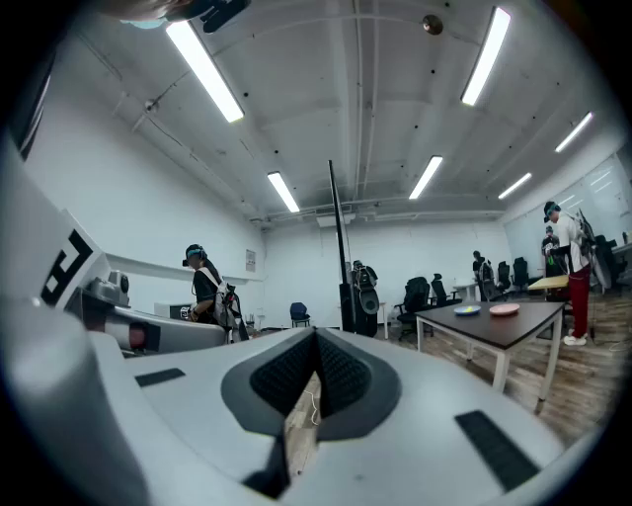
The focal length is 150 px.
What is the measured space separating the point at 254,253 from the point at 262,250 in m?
0.441

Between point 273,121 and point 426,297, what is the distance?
4193 millimetres

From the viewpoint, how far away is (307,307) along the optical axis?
4.097 m

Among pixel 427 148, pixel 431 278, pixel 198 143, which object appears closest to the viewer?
pixel 198 143

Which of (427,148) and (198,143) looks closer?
(198,143)

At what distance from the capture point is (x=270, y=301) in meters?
4.276

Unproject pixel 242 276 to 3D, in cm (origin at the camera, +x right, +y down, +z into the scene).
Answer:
(-191.4, 54.2, 350.9)

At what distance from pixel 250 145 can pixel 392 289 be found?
4.476m

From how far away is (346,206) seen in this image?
145.49 inches

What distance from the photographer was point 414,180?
137.02 inches

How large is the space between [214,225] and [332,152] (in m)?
2.832

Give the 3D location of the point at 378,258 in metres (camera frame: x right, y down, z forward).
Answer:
(1.664, 0.103, 3.954)

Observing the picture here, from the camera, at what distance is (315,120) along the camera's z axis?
6.240 ft

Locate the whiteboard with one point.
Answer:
(614, 203)

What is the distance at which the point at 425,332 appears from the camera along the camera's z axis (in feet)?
8.331

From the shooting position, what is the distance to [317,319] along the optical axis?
13.093 feet

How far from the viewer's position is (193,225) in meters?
2.254

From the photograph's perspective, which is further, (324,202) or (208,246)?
(324,202)
